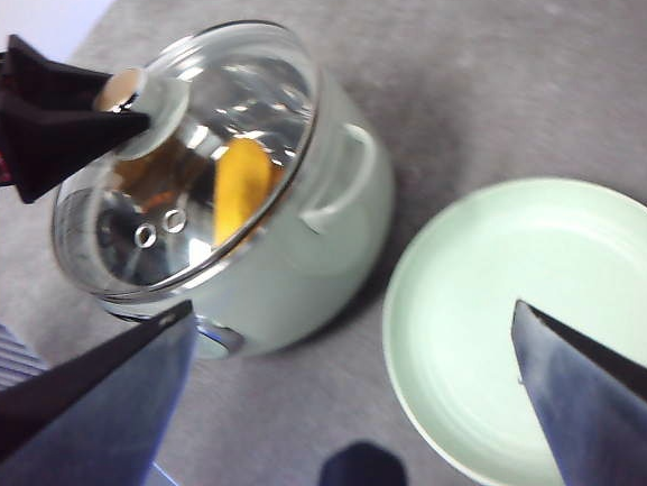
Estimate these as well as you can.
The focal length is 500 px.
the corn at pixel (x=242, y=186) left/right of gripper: Left.
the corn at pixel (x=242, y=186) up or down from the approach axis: Down.
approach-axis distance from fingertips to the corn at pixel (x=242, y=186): 10.9 in.
